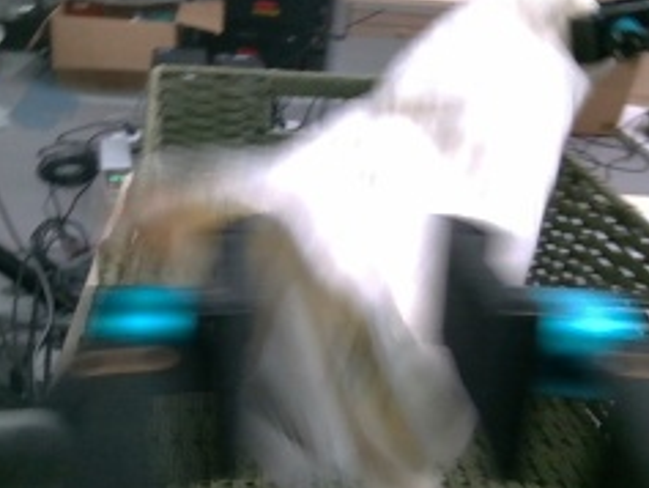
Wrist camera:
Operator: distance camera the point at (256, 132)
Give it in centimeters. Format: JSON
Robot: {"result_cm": 46}
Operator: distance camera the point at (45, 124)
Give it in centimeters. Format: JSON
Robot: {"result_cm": 220}
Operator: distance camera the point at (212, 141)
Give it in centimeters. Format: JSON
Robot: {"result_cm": 46}
